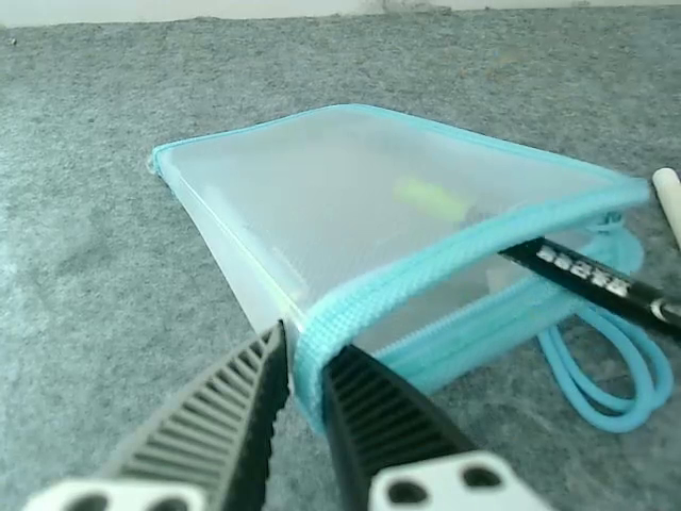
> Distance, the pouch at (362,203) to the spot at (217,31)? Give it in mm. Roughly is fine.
~247 mm
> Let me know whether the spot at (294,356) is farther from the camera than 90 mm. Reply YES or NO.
YES
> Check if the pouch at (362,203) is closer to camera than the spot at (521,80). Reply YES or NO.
YES
